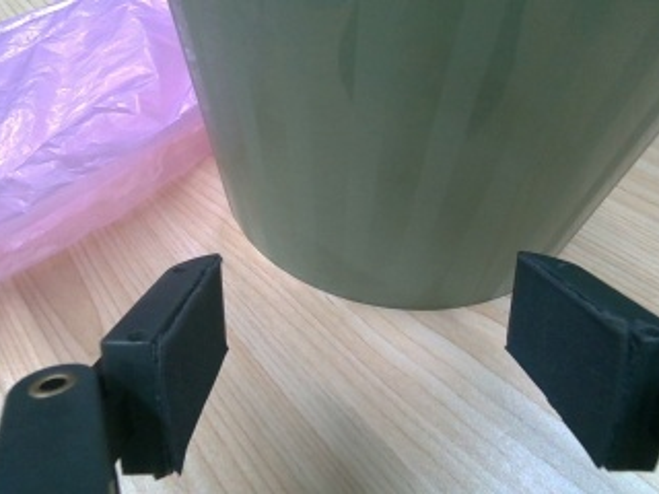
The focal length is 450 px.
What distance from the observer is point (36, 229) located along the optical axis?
16.3 cm

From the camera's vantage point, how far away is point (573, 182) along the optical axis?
0.12 metres

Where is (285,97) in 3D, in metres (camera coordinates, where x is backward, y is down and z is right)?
(-0.115, -0.038, -0.011)

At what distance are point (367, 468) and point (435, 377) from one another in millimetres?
38

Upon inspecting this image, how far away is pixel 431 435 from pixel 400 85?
103mm

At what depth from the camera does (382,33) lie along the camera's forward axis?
0.306ft

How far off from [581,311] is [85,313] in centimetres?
15.5

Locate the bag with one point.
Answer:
[23, 132]

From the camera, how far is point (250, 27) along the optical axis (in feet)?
0.34

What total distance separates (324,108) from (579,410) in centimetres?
8.5

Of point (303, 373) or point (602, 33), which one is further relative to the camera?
point (303, 373)

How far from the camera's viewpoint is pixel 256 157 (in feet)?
0.46

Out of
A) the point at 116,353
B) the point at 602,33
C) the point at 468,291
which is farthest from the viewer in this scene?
the point at 468,291

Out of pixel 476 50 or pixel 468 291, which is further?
pixel 468 291

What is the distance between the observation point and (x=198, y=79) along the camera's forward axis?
0.14 m

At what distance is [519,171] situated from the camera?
11.7 cm

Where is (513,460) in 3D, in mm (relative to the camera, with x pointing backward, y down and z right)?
(-133, 64, 55)

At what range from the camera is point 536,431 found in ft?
0.46
